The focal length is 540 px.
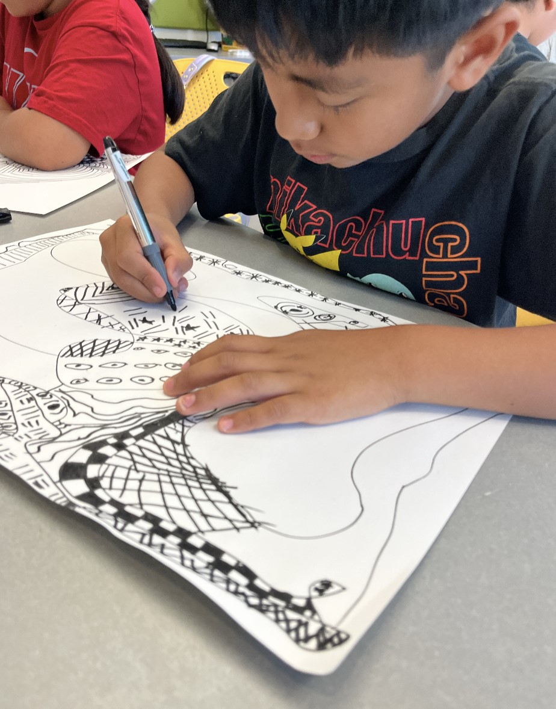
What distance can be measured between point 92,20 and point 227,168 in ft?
1.43

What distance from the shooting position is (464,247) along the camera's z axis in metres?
0.55

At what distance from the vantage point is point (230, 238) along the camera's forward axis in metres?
0.68

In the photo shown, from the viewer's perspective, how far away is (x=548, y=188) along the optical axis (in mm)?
472

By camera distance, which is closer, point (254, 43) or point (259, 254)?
point (254, 43)

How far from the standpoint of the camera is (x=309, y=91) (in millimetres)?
396

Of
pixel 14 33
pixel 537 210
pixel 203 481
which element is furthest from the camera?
pixel 14 33

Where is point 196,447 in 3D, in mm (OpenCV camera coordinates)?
(-51, 59, 338)

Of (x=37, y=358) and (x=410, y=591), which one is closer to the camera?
(x=410, y=591)

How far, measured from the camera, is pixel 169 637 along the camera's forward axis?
0.24 metres

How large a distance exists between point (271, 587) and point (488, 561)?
12cm

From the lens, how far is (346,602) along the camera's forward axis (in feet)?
0.81

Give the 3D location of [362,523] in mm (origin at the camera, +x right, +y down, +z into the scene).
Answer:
(45, 90, 286)

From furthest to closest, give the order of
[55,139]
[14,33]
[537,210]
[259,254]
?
[14,33]
[55,139]
[259,254]
[537,210]

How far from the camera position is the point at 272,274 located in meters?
0.59

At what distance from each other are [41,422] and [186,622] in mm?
173

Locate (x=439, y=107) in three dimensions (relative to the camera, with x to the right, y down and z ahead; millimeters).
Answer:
(161, -246, 533)

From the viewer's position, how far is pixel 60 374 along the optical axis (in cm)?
40

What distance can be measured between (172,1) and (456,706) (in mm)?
2914

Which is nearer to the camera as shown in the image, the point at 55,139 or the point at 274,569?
the point at 274,569

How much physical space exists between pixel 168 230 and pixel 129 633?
45 cm

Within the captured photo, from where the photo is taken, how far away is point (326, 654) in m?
0.22

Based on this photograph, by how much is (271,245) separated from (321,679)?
0.52 metres
